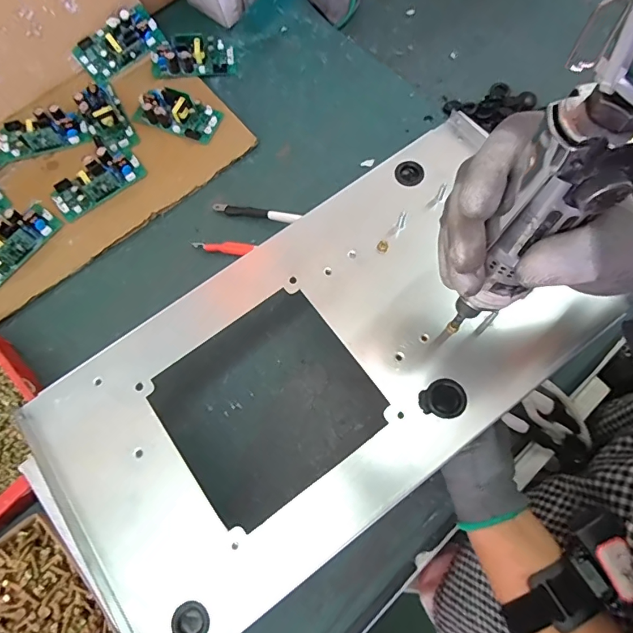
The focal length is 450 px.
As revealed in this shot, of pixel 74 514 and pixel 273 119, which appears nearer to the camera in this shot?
pixel 74 514

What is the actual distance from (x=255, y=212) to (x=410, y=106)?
26.1cm

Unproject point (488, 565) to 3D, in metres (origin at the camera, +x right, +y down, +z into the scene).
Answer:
(0.125, 0.181, 0.328)

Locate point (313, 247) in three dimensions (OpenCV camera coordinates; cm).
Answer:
(-0.2, -5.9, 38.7)

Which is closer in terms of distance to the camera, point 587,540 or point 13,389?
point 587,540

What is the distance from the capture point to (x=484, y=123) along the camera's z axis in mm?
597

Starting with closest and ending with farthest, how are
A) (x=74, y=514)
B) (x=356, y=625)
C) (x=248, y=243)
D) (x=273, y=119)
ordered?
1. (x=74, y=514)
2. (x=356, y=625)
3. (x=248, y=243)
4. (x=273, y=119)

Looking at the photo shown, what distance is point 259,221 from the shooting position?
1.825 feet

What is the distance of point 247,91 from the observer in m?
0.637

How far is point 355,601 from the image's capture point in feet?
1.449

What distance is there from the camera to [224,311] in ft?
1.241

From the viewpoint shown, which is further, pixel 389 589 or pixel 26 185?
pixel 26 185

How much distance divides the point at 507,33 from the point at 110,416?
742 mm

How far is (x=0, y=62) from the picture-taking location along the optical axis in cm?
60.5

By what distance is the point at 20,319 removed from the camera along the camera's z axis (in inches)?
21.24

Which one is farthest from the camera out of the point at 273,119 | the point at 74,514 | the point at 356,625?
the point at 273,119

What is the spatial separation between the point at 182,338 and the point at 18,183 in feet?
1.351

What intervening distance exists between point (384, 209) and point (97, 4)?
0.540 metres

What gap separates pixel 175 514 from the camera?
1.105 ft

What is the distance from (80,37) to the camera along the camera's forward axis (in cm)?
62.3

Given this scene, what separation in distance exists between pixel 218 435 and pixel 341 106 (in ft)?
1.518

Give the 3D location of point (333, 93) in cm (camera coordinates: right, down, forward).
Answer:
(2.3, -31.1, 63.0)

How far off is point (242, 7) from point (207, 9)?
68 millimetres
